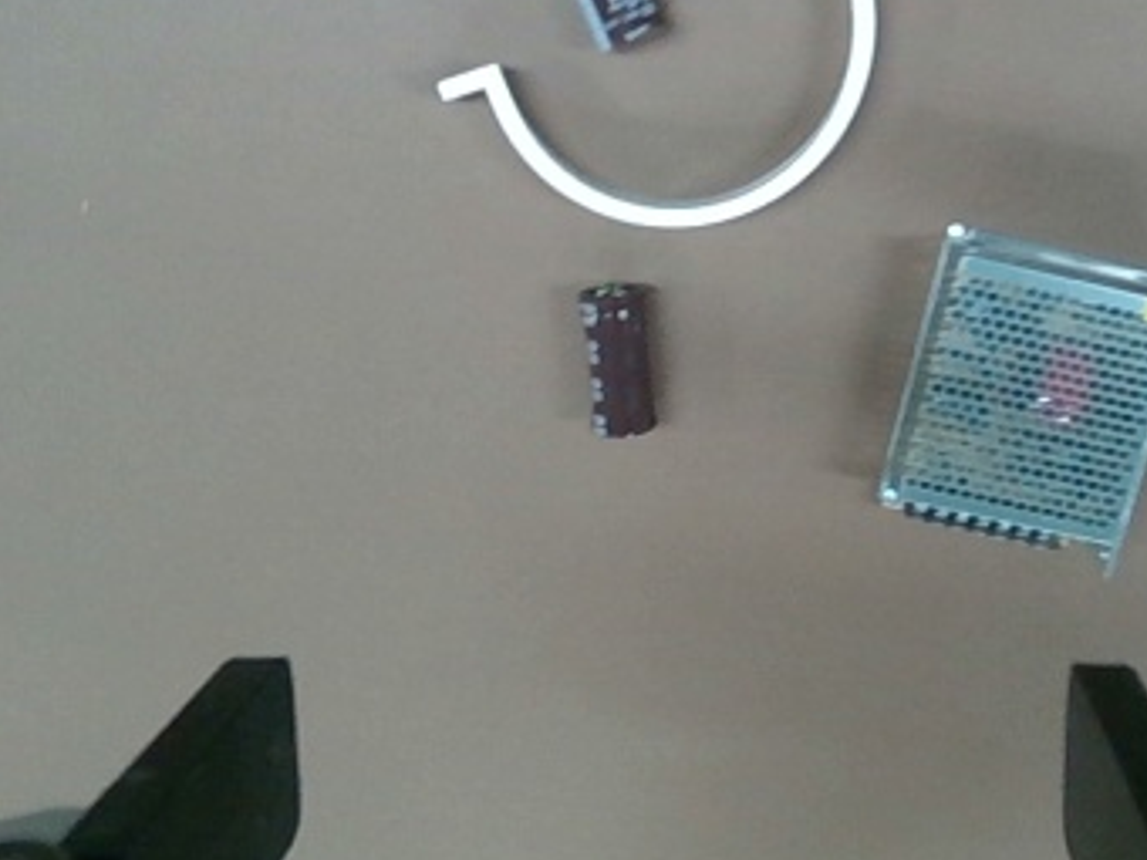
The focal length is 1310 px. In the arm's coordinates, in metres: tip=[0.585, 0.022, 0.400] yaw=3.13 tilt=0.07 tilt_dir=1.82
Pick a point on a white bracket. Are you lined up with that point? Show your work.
White bracket: pixel (642, 210)
Spot straight below the gripper: (721, 234)
Error right in the picture ≈ -0.032 m
Error up in the picture ≈ 0.015 m
Picture right, in the arm's axes = (cos(yaw), sin(yaw)) = (cos(3.13), sin(3.13)) = (-1.000, 0.012)
Picture up, in the arm's axes = (-sin(yaw), cos(yaw)) = (-0.012, -1.000)
Move = error right × picture right + error up × picture up = -0.032 × (-1.000, 0.012) + 0.015 × (-0.012, -1.000) = (0.032, -0.015) m
Target = tip + move = (0.585, 0.022) + (0.032, -0.015) = (0.617, 0.007) m
Length of the move = √(0.032² + (-0.015)²) = 0.035 m
Lined up (within 0.02 m)? 0.035 ≥ 0.02, so no
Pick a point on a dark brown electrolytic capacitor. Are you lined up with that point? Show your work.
Dark brown electrolytic capacitor: pixel (612, 308)
Spot straight below the gripper: (721, 234)
Error right in the picture ≈ -0.047 m
Error up in the picture ≈ -0.027 m
Picture right, in the arm's axes = (cos(yaw), sin(yaw)) = (cos(3.13), sin(3.13)) = (-1.000, 0.012)
Picture up, in the arm's axes = (-sin(yaw), cos(yaw)) = (-0.012, -1.000)
Move = error right × picture right + error up × picture up = -0.047 × (-1.000, 0.012) + (-0.027) × (-0.012, -1.000) = (0.047, 0.026) m
Target = tip + move = (0.585, 0.022) + (0.047, 0.026) = (0.632, 0.048) m
Length of the move = √(0.047² + 0.026²) = 0.054 m
Lined up (within 0.02 m)? 0.054 ≥ 0.02, so no
